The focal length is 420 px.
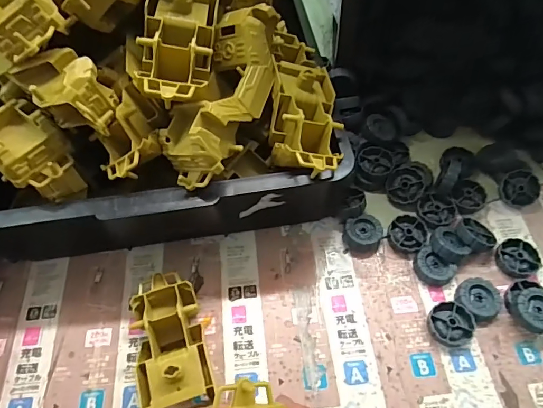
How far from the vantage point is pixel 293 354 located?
0.376 meters

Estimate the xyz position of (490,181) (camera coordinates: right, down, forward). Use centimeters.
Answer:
(24.2, -2.5, 46.4)

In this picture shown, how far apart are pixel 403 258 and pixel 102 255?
0.308 meters

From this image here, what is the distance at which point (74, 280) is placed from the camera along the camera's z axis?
0.415 m

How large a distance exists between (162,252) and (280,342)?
5.97 inches

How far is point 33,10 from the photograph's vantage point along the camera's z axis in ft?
0.969

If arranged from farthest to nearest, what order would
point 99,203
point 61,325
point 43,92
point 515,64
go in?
point 515,64 > point 61,325 > point 99,203 > point 43,92

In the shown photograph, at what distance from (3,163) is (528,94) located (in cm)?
52.4

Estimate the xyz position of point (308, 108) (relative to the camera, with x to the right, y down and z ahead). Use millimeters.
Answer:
(34, -87, 383)

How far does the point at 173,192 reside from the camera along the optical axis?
0.349 meters

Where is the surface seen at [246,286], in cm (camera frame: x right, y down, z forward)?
(-2.4, 8.1, 41.1)

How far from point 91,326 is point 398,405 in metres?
0.282

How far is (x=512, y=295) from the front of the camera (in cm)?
38.7

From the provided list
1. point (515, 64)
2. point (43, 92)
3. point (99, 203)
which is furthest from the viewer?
point (515, 64)

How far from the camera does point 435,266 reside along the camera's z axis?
16.16 inches

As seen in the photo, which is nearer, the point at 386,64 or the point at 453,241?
the point at 453,241

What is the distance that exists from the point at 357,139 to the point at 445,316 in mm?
206

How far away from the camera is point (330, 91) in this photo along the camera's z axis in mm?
391

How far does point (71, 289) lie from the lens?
41.1 centimetres

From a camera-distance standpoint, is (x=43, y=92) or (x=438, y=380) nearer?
(x=43, y=92)

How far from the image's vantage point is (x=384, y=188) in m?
0.458

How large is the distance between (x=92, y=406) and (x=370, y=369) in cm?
23.9

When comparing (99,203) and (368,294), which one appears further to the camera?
(368,294)
